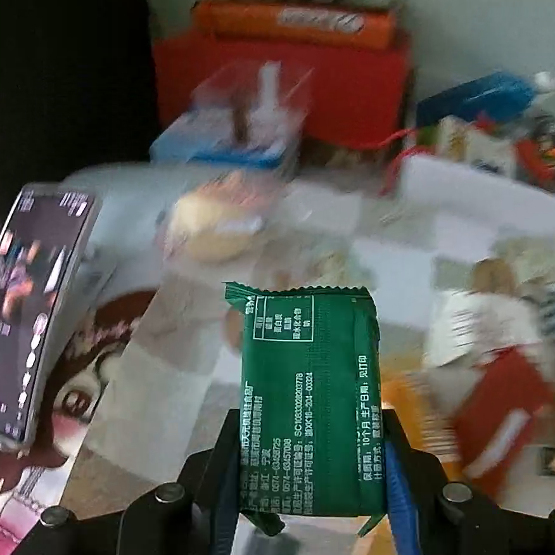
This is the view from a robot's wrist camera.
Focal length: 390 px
From the image, the width of the green snack packet at <311, 438> is estimated at 4cm.
When the green snack packet at <311, 438> and the phone at <12, 344> are compared by camera distance, the farther is the phone.
